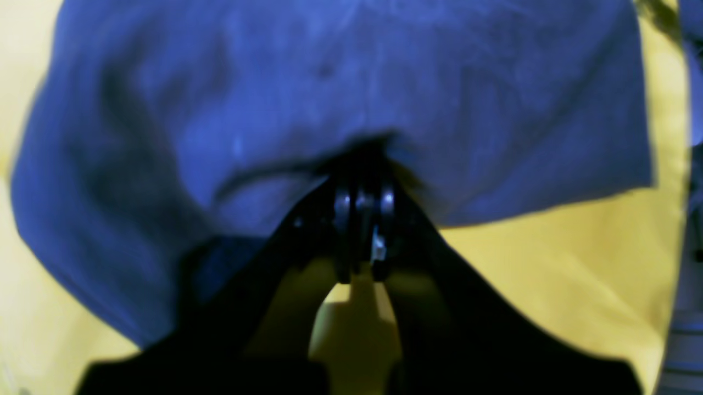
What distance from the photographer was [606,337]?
146 millimetres
